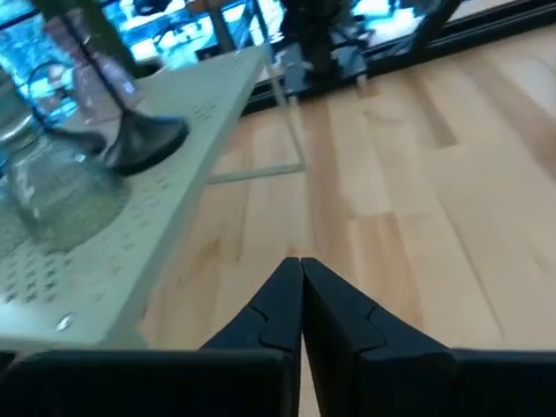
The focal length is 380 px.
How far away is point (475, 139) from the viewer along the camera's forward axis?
40.7cm

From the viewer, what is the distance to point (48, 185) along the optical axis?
0.21 meters

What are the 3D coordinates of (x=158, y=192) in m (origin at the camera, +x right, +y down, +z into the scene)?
(-0.075, -0.010, 0.233)

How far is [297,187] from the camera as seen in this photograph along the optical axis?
0.45 metres

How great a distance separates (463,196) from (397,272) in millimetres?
105

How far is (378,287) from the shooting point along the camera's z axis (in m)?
0.31

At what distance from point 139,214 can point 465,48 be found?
54.3 centimetres

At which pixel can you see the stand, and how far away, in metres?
(68, 266), 0.203 metres

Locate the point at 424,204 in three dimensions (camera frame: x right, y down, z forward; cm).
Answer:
(14.0, -0.4, 36.3)

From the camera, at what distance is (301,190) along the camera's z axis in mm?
440

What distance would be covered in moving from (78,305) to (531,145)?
0.41 meters

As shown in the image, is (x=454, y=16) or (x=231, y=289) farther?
(x=454, y=16)

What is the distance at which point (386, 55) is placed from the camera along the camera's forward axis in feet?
1.90

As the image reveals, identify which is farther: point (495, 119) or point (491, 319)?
point (495, 119)

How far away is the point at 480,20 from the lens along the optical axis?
564mm

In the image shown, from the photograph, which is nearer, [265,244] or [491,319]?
[491,319]

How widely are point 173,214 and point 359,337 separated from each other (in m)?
0.16

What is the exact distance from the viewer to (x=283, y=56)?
0.58 metres
